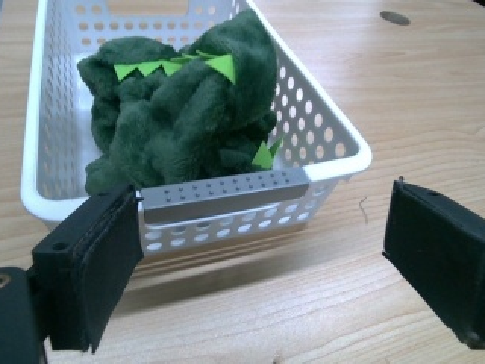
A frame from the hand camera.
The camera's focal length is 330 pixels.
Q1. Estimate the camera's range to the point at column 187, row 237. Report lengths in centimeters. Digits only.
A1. 19.0

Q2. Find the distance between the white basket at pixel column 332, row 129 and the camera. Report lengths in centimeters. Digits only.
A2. 20.6

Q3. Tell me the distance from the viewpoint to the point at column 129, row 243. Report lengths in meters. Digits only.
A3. 0.088

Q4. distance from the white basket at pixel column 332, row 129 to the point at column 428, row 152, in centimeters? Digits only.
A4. 16.3

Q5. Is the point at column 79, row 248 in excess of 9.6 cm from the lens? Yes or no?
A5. No.

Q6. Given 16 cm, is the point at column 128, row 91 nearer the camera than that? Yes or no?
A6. No.

